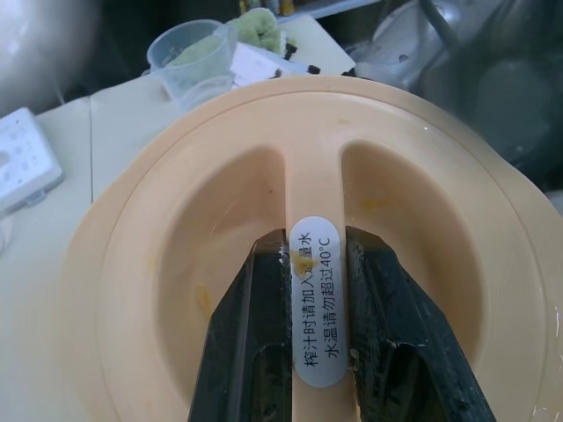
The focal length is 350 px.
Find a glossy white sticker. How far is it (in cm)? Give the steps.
Location: (318, 292)
Opposite edges: (313, 216), (322, 387)
Apparent size = √((322 − 313)² + (387 − 216)²) = 171 px
Actual size ≈ 4.0 cm
Distance from the camera = focal length × actual size / apparent size = 350 × 4.0 / 171 = 8.2 cm
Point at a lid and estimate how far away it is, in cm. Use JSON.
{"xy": [348, 151], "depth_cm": 10.5}
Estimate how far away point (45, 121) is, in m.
0.49
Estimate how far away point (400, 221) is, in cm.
11.3
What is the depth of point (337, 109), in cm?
11.1
